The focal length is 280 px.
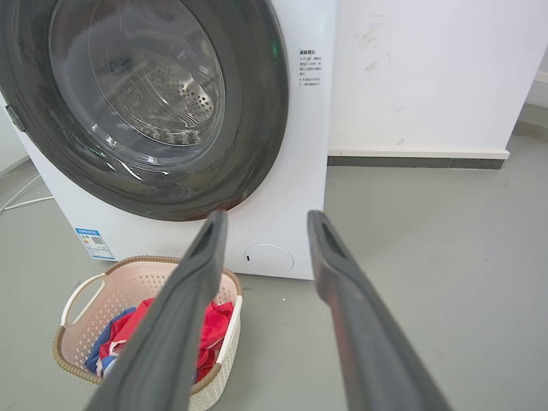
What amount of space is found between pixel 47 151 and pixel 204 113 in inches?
12.12

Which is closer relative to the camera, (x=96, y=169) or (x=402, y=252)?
(x=96, y=169)

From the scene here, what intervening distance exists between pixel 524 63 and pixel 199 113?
40.14 inches

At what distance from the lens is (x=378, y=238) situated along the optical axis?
824 millimetres

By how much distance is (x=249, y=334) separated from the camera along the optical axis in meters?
0.612

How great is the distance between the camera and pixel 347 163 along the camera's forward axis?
113.5cm

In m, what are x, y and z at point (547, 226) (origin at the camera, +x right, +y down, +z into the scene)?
(0.797, 0.063, 0.826)

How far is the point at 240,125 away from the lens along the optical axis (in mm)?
424

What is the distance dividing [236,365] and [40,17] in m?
0.690

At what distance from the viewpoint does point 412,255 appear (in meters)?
0.770

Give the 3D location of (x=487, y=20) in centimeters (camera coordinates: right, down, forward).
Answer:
(62.0, -53.8, 81.0)

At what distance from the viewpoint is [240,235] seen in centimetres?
61.4

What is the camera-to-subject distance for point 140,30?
0.426 metres

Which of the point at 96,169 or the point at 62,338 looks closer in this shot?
the point at 62,338

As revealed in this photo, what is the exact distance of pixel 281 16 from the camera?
1.164 feet

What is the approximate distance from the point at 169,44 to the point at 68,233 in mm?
778

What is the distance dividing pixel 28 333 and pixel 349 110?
113.4cm

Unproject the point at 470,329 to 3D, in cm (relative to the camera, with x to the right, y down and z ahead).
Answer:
(41.6, 26.2, 60.4)

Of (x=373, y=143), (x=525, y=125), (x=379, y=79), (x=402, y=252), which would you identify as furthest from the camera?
(x=525, y=125)

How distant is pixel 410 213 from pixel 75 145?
902 millimetres

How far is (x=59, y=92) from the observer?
472mm

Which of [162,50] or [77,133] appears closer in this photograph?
[162,50]

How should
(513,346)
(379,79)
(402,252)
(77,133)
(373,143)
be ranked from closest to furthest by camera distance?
(77,133), (513,346), (402,252), (379,79), (373,143)
